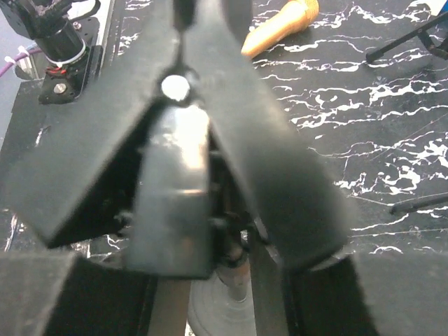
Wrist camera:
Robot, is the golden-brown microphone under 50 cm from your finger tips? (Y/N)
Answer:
Y
